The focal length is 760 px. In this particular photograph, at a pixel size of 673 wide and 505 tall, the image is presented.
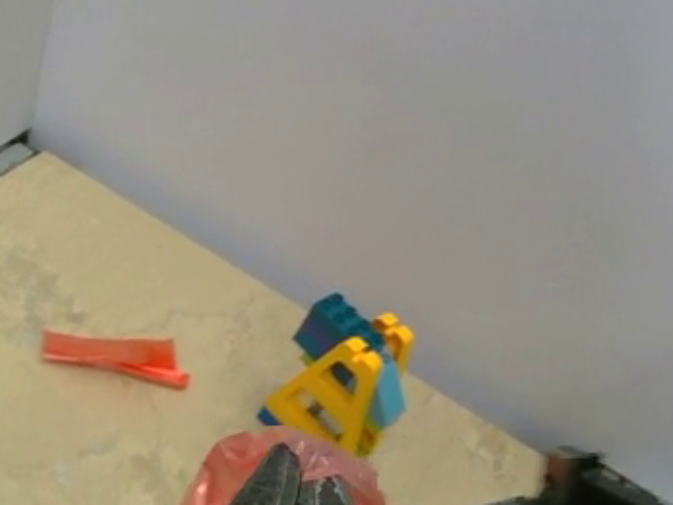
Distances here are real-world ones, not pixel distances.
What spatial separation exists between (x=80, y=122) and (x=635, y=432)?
2.291 feet

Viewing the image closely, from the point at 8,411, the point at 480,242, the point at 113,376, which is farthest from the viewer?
the point at 480,242

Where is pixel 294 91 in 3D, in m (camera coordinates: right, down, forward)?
(-0.040, -0.153, 0.752)

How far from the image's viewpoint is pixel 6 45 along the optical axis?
0.76 metres

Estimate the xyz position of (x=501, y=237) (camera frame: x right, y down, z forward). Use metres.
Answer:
(0.163, -0.014, 0.749)

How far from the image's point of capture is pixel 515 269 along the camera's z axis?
76.0 centimetres

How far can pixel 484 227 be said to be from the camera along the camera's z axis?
2.464ft

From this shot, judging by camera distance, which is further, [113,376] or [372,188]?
[372,188]

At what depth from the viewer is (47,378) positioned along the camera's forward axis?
628mm

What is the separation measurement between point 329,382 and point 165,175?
1.132 feet

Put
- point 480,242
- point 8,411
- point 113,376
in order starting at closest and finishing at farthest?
point 8,411, point 113,376, point 480,242

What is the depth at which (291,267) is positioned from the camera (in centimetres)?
85.0

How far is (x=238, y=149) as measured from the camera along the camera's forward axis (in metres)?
0.80

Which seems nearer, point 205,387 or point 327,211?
point 205,387

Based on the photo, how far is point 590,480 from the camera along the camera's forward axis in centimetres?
21.9

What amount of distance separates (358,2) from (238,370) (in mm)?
354

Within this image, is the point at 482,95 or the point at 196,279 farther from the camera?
the point at 196,279

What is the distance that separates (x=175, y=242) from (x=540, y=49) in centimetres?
41.9

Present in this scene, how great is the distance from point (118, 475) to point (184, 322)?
19.0cm

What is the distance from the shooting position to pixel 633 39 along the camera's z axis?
63.1 cm

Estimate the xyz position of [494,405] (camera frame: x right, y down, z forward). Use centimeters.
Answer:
(18.0, 17.4, 84.5)

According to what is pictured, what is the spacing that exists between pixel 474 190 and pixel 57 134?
47.4cm

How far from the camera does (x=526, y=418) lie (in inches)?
33.09
